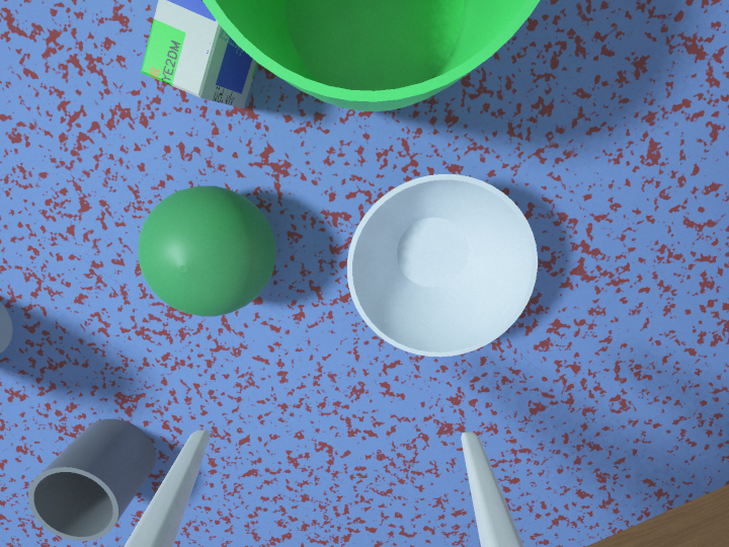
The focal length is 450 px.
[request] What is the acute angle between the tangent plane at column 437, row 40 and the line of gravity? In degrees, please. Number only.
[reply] 90
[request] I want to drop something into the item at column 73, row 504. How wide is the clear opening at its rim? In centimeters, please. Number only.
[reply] 4.0
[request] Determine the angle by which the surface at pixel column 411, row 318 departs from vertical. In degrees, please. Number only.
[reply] 34
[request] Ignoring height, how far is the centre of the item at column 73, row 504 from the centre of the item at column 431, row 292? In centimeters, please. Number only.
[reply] 21.5
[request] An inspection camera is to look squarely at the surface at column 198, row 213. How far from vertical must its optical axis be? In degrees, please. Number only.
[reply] 48
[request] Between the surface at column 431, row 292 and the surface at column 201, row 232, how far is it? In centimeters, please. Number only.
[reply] 11.3
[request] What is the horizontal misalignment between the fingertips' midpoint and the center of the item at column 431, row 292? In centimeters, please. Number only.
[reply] 4.6
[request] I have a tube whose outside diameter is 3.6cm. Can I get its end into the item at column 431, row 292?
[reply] Yes.
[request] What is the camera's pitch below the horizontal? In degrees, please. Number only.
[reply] 74
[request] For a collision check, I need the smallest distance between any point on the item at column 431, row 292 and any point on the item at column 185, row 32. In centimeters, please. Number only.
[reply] 7.1
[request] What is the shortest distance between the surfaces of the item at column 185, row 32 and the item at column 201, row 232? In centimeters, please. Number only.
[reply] 3.4
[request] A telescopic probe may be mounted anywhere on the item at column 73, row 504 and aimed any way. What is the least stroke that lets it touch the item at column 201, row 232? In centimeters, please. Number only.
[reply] 9.8
